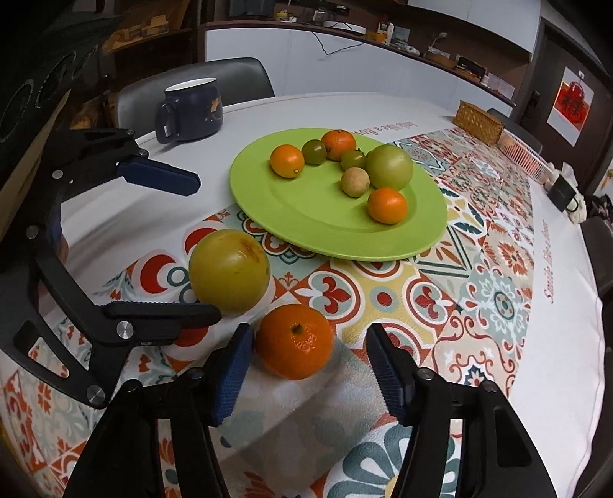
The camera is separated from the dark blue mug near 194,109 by 239 millimeters.
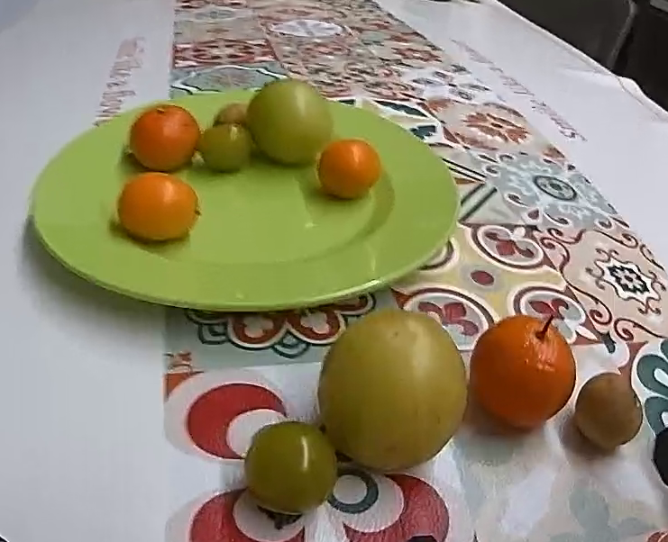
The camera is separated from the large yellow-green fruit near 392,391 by 157 millimeters.
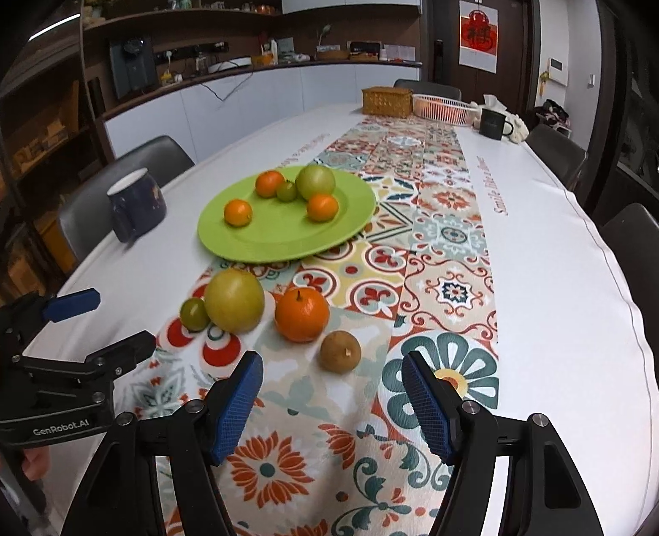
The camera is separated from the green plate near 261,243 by 275 millimeters.
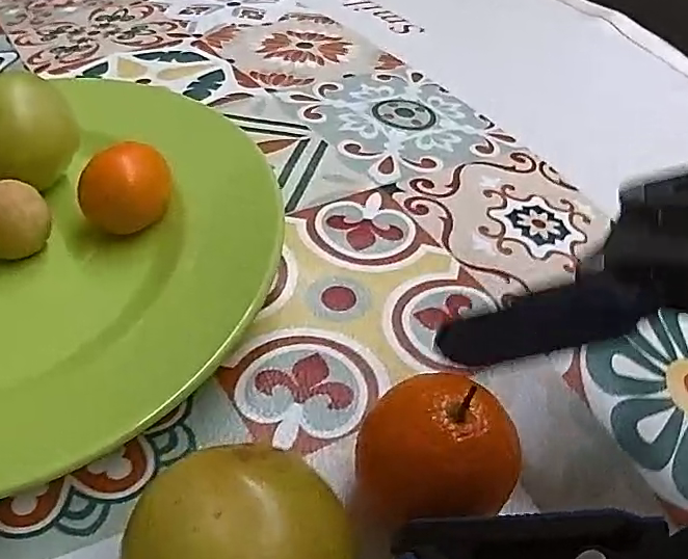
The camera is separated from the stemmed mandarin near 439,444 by 136 millimeters.
